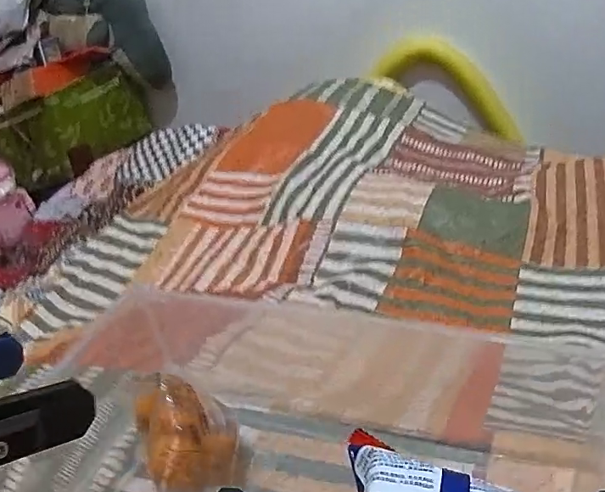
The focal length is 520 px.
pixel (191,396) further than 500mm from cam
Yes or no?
no
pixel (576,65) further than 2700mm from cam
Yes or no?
no
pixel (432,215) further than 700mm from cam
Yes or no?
no
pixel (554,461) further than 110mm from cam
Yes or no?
yes
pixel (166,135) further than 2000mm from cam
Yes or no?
no
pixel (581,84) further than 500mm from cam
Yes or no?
yes
